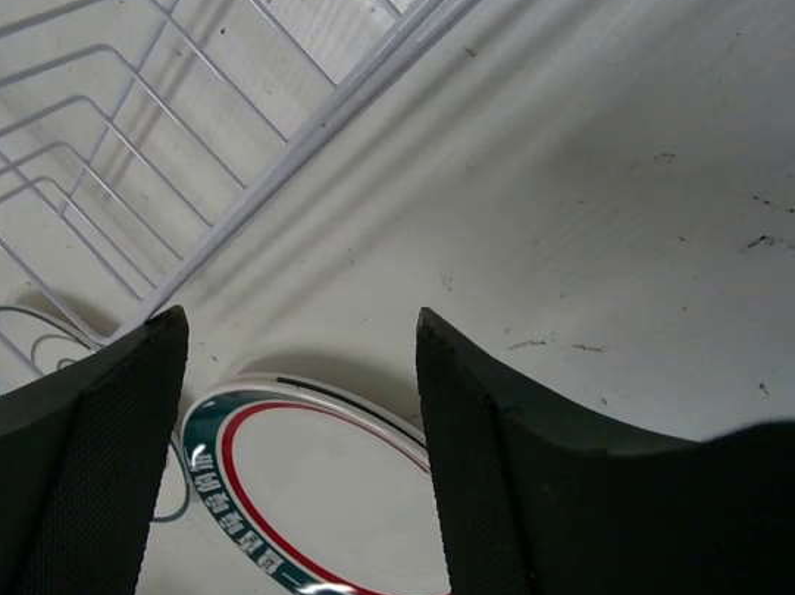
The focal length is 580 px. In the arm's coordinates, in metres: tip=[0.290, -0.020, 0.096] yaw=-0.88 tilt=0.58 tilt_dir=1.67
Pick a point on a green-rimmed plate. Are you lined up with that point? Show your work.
Green-rimmed plate: at (312, 485)
Going straight down, the gripper lands at: (420, 191)
Offset right in the picture ≈ -0.043 m
Offset up in the picture ≈ -0.194 m
Picture right, in the arm's axes = (cos(yaw), sin(yaw)) = (cos(-0.88), sin(-0.88)) = (0.637, -0.771)
Picture up, in the arm's axes = (-sin(yaw), cos(yaw)) = (0.771, 0.637)
Move = offset right · picture right + offset up · picture up = -0.043 · (0.637, -0.771) + (-0.194) · (0.771, 0.637) = (-0.177, -0.090) m
Target = tip + move = (0.290, -0.020) + (-0.177, -0.090) = (0.113, -0.110) m
Length of the move = √((-0.177)² + (-0.090)²) = 0.199 m
Lined up (within 0.02 m)? 0.199 ≥ 0.02, so no
